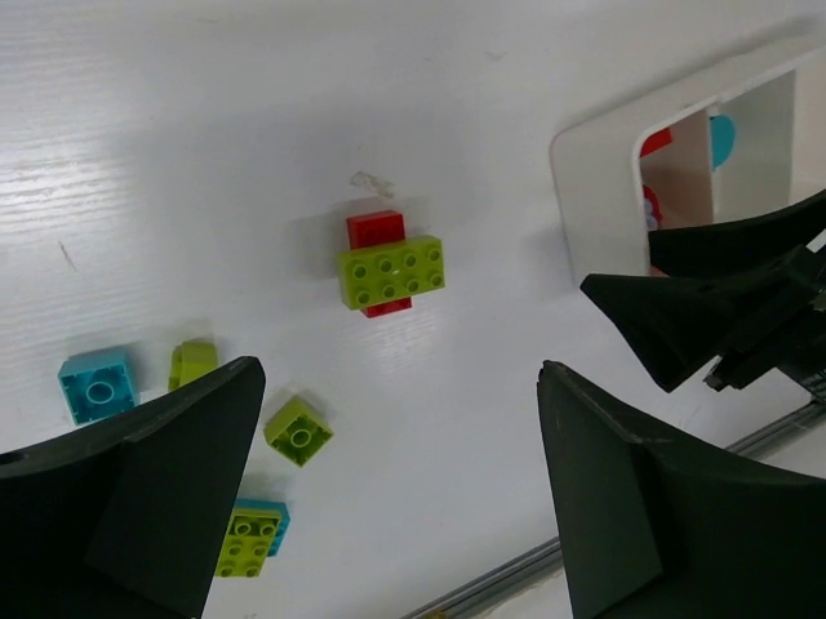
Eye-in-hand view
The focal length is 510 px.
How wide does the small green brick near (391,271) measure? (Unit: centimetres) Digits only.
3.3
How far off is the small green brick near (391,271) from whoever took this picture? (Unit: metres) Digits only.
0.299
